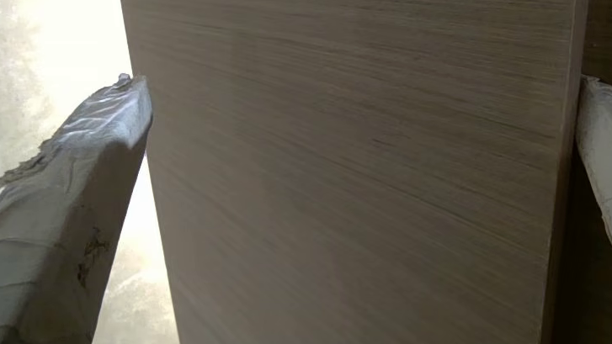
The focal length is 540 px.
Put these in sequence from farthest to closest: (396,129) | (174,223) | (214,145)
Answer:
(174,223), (214,145), (396,129)

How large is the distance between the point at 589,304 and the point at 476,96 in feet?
0.18

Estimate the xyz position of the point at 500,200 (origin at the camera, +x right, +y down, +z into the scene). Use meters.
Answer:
(0.044, 0.006, 0.124)

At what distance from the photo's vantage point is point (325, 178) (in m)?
0.18

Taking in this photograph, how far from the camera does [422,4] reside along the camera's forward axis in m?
0.12

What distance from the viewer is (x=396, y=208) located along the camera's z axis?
15.3 cm

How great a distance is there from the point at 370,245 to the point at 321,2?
0.241ft

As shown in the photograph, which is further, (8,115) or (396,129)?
(8,115)

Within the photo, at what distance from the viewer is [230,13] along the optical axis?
0.19 meters

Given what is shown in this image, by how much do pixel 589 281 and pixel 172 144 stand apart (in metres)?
0.21

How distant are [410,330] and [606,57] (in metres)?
0.09

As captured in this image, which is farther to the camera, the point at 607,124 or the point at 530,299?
the point at 530,299

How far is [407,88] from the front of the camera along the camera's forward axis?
136 millimetres

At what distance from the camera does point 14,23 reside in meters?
0.43

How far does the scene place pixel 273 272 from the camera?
0.23 m

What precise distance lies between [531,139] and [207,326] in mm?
245

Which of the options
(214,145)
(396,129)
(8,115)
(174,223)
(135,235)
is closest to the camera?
(396,129)

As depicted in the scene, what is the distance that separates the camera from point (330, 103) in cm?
16.2

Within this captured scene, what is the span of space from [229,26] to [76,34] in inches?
12.67

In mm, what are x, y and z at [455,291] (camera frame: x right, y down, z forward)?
(39, 31, 144)

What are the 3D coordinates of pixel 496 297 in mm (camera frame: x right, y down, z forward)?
(46, 30, 134)

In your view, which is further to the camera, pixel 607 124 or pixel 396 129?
pixel 396 129

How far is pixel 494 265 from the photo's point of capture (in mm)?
131
